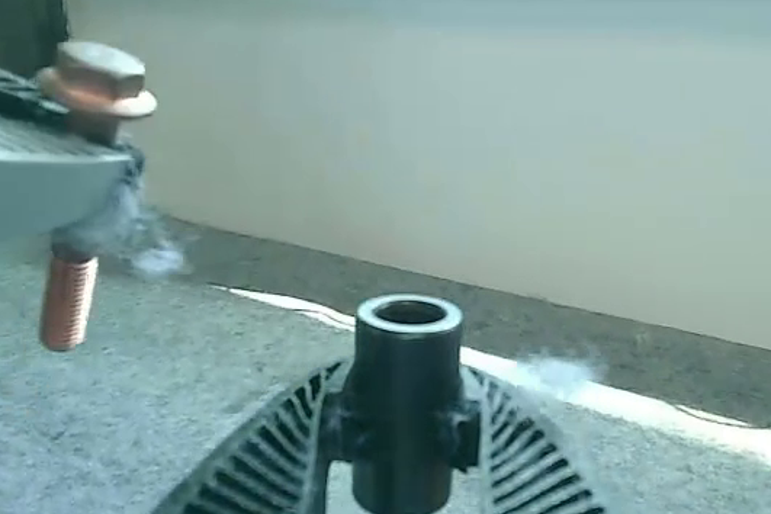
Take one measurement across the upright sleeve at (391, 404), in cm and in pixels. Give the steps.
Real size ≈ 2.3 cm
Edges: (341, 395), (478, 420)
Size in the image = √((478 − 341)² + (420 − 395)²) = 139 px
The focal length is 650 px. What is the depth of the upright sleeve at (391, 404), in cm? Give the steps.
Depth = focal length × real size ÷ size in the image = 650 × 2.3 ÷ 139 = 10.8 cm
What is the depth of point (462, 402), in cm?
10.6
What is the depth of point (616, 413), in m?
0.384
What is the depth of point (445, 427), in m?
0.103
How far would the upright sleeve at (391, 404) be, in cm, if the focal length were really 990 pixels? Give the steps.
Depth = focal length × real size ÷ size in the image = 990 × 2.3 ÷ 139 = 16.4 cm
